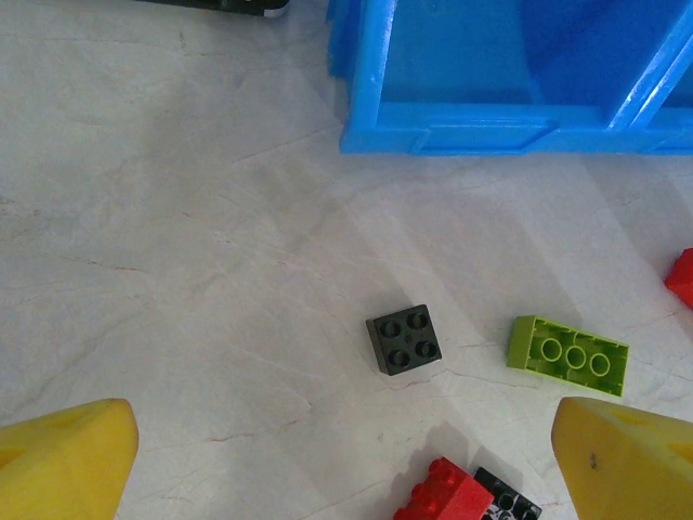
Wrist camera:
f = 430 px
The real width of the small black cube at <403, 336> is roughly 0.034 m.
In camera coordinates, the small black cube at <403, 336> has a depth of 0.230 m.
